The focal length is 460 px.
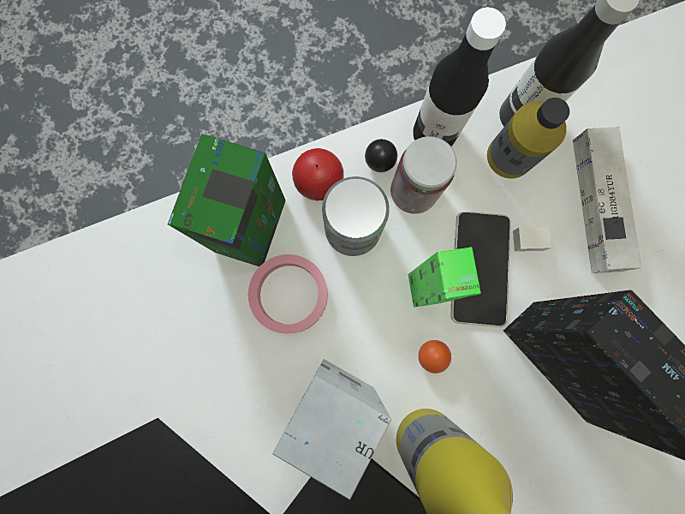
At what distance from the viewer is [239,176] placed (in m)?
0.443

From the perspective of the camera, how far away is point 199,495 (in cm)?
38.6

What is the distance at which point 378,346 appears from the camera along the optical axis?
1.932 feet

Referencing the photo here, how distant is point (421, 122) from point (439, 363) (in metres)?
0.295

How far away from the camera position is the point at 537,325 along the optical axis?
50.5 centimetres

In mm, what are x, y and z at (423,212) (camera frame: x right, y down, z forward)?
(108, -59, 615)

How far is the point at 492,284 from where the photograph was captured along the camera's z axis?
59.3 cm

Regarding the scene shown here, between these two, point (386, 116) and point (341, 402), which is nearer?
point (341, 402)

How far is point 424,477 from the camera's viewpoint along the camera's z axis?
1.288ft

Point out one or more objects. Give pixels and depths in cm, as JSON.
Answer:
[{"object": "phone", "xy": [490, 268], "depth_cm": 59.6}, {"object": "box", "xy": [444, 277], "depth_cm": 41.9}, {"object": "can", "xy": [354, 215], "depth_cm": 50.1}]

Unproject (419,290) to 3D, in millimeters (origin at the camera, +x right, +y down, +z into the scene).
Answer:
(90, 39, 534)

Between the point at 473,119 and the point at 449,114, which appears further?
the point at 473,119

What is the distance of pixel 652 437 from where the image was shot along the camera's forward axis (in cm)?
43.6

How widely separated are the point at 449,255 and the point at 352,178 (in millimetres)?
149

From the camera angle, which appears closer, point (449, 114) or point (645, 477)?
point (449, 114)

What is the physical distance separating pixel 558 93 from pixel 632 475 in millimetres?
468

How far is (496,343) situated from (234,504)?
0.360 meters

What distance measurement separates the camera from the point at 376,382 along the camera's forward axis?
1.910 ft
